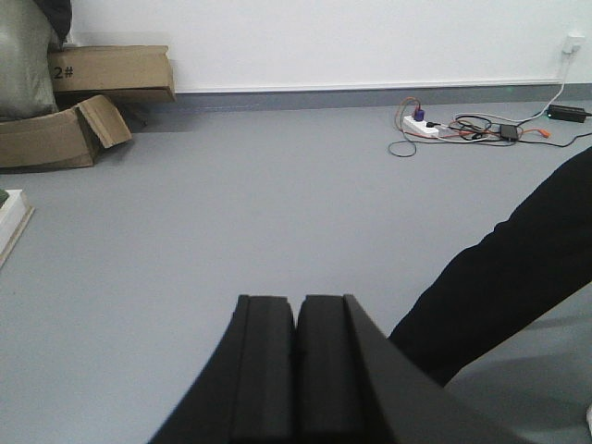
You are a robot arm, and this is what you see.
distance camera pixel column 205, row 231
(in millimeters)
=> Estimated at 1613 millimeters.
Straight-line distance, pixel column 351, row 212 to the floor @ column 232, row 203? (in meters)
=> Roughly 0.46 meters.
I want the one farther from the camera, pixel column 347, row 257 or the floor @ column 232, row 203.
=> It would be the floor @ column 232, row 203.
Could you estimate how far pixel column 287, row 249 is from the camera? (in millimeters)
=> The camera is 1545 millimeters from pixel column 287, row 249.
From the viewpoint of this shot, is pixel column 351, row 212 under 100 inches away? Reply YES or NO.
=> YES.
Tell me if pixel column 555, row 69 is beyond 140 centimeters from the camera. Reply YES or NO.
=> YES.
